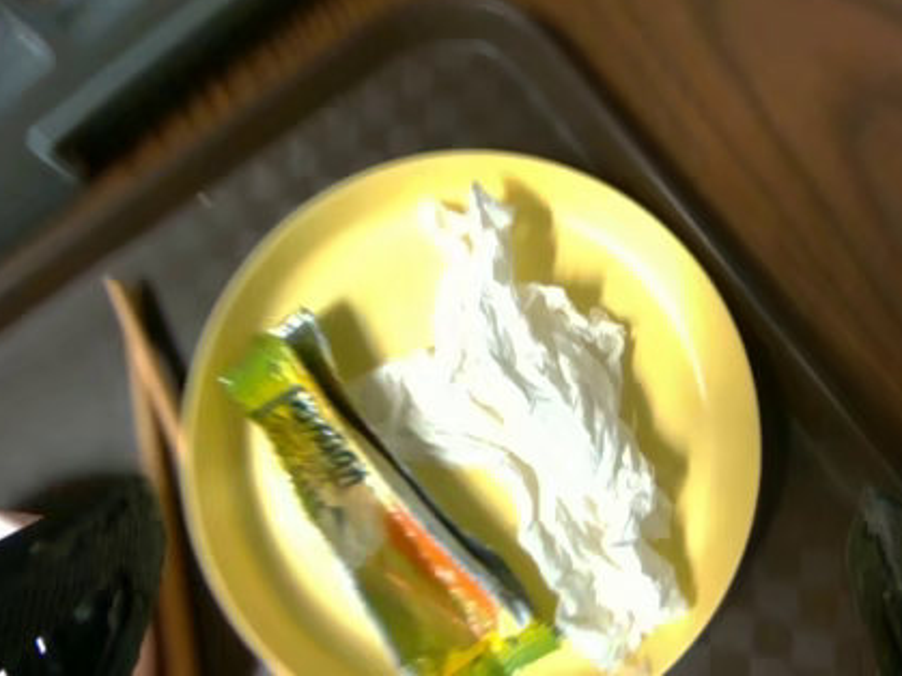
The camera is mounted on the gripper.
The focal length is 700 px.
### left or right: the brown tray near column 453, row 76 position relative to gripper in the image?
left

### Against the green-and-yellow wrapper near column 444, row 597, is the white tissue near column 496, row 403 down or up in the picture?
up

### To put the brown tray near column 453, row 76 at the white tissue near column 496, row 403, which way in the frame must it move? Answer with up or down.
down

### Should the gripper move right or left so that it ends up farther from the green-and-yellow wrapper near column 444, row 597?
right

